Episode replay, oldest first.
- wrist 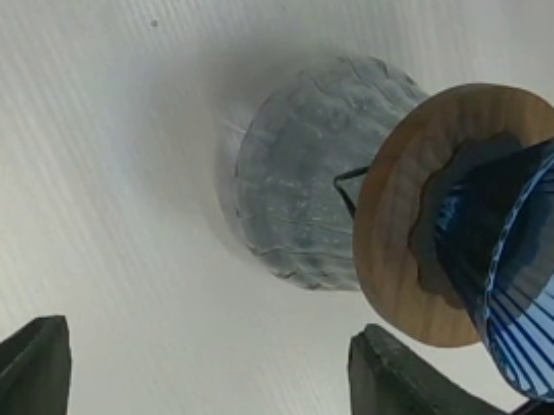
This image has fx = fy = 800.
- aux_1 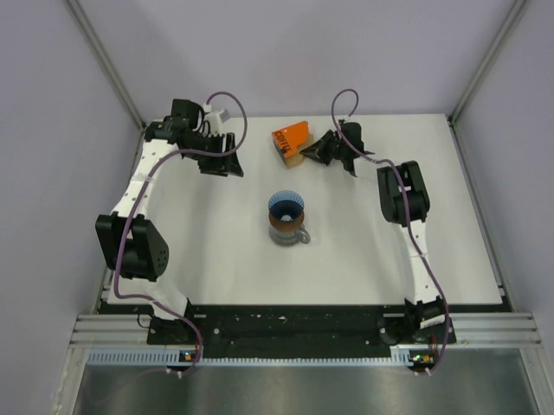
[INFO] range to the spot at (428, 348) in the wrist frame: 18.3 in.
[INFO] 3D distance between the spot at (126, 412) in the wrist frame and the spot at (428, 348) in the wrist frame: 7.3 in.
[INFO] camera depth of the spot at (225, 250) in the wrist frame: 14.7 in.
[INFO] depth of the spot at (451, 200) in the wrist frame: 10.5 in.
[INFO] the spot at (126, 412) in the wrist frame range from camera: 14.5 in.
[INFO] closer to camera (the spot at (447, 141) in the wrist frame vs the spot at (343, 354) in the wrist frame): The spot at (447, 141) in the wrist frame.
